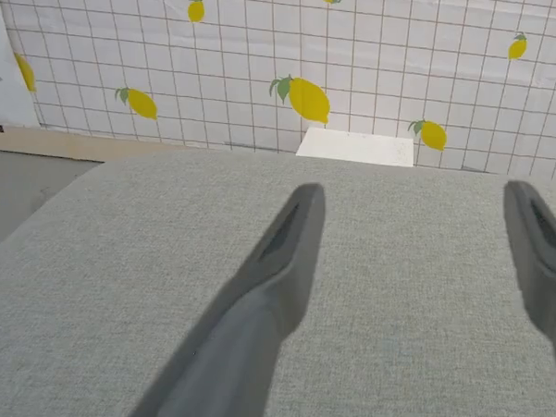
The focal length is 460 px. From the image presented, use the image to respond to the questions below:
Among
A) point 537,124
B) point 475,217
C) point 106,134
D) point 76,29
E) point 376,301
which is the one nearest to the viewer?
point 376,301

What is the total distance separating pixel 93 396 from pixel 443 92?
2.527 feet

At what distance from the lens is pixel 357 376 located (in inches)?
9.22

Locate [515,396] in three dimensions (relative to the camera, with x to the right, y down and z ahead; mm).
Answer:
(116, 94, 211)

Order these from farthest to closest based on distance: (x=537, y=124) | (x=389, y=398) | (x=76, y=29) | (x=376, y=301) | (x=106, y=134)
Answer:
(x=106, y=134), (x=76, y=29), (x=537, y=124), (x=376, y=301), (x=389, y=398)

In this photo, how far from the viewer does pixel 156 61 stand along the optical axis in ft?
3.11

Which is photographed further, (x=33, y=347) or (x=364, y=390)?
(x=33, y=347)

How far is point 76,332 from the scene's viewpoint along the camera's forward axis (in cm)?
28.5

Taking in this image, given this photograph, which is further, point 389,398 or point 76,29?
point 76,29

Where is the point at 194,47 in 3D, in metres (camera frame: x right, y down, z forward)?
(-0.156, -0.310, 0.909)

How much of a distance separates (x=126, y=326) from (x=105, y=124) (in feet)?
2.85

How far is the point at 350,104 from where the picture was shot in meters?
0.89

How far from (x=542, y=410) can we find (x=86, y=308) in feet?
0.84

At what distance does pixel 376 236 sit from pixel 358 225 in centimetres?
1.9

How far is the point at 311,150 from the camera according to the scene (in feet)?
2.88

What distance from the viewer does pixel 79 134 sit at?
3.621ft

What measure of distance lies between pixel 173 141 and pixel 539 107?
768 mm

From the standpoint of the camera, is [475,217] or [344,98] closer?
[475,217]

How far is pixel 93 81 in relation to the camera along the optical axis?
1010 mm

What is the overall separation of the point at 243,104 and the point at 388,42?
323 millimetres

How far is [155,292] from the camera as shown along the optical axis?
0.30 metres

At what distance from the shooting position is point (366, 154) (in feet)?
2.78

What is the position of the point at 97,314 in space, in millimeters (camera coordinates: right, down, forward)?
(-99, 59, 295)
